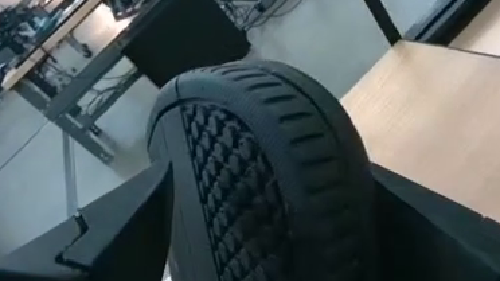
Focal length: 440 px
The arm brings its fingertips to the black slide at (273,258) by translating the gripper 0.0 cm to the right, 0.7 cm down and 2.1 cm back.
